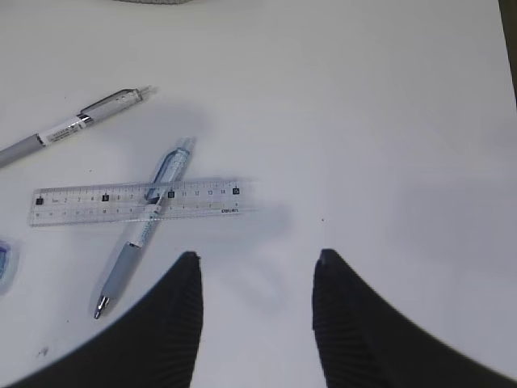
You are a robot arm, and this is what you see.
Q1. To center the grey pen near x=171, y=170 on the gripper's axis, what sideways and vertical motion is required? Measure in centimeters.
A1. 6.3 left / 5.0 down

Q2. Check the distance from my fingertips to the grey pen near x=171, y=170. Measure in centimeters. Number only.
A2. 20.6

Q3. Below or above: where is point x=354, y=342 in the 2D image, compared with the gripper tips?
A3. below

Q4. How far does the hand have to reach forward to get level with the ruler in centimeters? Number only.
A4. 17.2

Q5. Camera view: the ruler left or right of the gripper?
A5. left

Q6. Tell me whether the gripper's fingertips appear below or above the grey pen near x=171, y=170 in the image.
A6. below

